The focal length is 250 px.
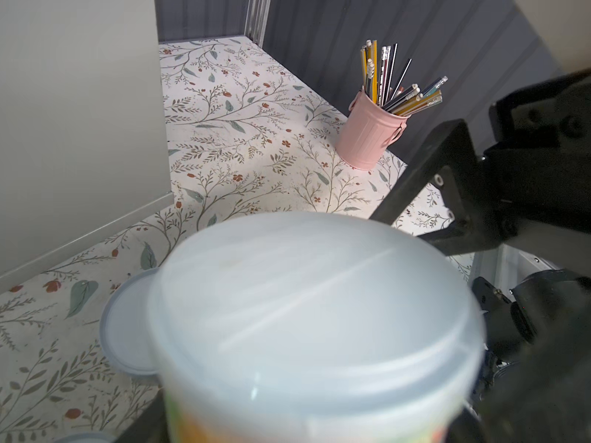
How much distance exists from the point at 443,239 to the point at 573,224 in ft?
0.16

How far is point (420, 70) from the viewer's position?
1.661 ft

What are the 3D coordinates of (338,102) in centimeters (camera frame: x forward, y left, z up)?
(64.8, -11.3, 29.2)

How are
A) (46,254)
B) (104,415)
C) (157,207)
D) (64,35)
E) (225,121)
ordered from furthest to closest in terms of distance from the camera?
(225,121)
(157,207)
(46,254)
(104,415)
(64,35)

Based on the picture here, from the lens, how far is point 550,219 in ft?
0.34

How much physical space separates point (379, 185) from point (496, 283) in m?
0.26

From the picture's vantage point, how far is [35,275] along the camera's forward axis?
9.21 inches

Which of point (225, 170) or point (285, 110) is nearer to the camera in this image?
point (225, 170)

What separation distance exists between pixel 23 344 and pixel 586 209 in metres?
0.36

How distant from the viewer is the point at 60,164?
187 millimetres

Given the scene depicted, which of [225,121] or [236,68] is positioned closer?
[225,121]

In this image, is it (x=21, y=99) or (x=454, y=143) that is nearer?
(x=454, y=143)

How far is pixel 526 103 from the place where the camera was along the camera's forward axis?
104 millimetres

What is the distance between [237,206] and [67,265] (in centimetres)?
18.3

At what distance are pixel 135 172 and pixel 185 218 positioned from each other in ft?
0.27

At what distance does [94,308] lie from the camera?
235 mm

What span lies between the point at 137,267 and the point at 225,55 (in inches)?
19.10

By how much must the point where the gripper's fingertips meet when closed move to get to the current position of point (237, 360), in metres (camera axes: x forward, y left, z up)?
(-0.053, 0.011, 0.029)

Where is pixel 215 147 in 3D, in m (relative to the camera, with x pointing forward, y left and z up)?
(0.395, 0.124, 0.108)

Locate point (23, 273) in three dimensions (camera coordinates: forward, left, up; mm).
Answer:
(224, 237, -42)

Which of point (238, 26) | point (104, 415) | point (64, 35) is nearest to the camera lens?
point (64, 35)

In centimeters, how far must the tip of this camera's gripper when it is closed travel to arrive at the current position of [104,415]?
20.6

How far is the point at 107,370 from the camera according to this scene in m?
0.21

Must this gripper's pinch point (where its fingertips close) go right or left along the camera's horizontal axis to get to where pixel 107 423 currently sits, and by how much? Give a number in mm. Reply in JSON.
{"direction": "left", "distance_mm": 147}

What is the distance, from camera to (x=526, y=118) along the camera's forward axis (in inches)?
4.16

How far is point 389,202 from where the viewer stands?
0.400 feet

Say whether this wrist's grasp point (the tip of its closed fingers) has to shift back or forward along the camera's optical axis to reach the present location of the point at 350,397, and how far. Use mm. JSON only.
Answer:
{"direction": "back", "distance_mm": 55}
